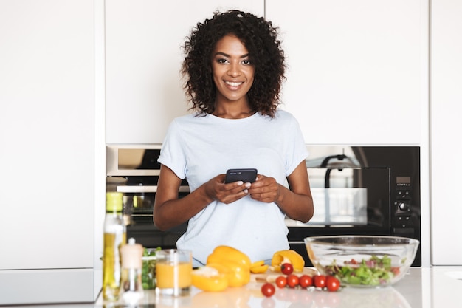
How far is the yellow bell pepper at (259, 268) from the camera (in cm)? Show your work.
Edges: (250, 269), (268, 266)
Actual size ~ 4.9 cm
Size in pixels = sqrt((268 - 250)**2 + (269 - 266)**2) = 18 px
Focal length ~ 630 px
Depth = focal length * actual size / size in pixels = 630 * 4.9 / 18 = 171.5 cm
